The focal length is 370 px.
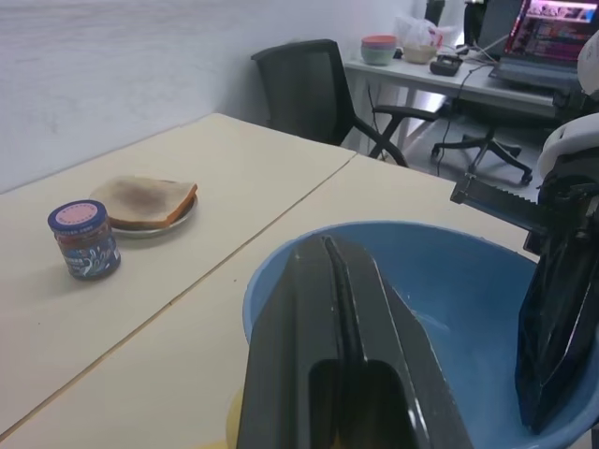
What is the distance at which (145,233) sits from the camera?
450 millimetres

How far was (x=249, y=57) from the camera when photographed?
0.873 m

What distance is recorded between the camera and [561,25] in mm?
1106

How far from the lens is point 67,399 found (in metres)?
0.281

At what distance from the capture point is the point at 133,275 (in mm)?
401

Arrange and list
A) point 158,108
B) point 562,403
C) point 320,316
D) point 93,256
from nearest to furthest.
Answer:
point 320,316 → point 562,403 → point 93,256 → point 158,108

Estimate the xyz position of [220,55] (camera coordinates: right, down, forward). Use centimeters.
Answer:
(-17.6, -38.0, 81.5)

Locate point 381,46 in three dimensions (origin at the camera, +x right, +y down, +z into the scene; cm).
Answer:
(26.5, -58.6, 119.1)

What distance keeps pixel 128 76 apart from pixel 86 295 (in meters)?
0.464

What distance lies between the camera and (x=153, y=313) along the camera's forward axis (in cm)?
35.8

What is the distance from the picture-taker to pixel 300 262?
3.00 inches

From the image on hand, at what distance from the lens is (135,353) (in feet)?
1.052

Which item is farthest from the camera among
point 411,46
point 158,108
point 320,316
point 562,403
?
point 411,46

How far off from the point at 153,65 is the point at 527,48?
1.151 m

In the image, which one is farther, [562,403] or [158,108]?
[158,108]

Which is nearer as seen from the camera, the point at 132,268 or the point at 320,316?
the point at 320,316

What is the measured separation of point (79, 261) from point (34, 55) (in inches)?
14.86

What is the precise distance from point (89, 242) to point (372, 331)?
381mm

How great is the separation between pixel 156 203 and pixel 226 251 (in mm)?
117

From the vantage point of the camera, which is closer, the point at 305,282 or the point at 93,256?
the point at 305,282

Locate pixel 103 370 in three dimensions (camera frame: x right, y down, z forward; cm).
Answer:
(-16.4, 12.1, 30.4)

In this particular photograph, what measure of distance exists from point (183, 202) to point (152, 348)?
0.214m

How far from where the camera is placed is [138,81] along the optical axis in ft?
2.257
